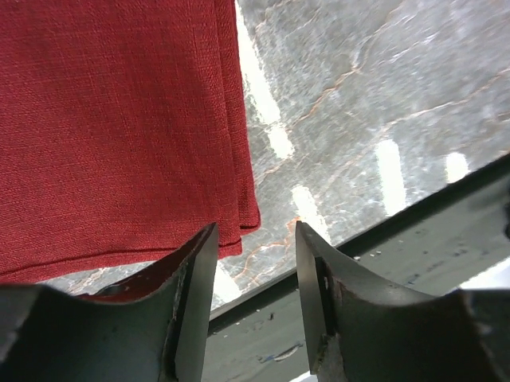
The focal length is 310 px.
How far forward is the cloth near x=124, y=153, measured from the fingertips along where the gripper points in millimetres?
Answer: 27 mm
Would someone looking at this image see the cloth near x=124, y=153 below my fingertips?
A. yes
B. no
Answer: B
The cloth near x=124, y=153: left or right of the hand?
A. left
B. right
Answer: A
